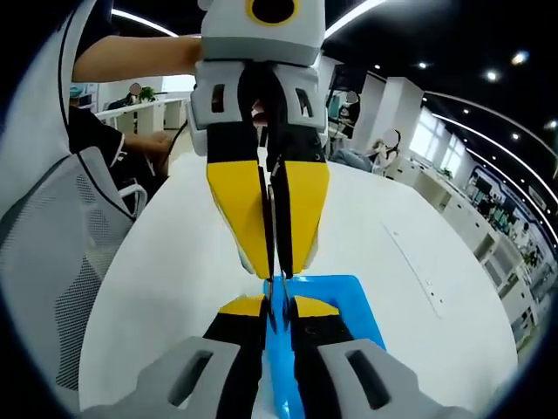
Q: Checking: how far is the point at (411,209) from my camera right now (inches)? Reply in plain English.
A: Close to 24.4 in.
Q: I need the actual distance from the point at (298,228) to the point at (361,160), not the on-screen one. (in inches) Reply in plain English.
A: Close to 92.6 in.
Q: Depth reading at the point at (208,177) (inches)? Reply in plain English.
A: Its depth is about 2.7 in.
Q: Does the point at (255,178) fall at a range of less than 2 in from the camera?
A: no
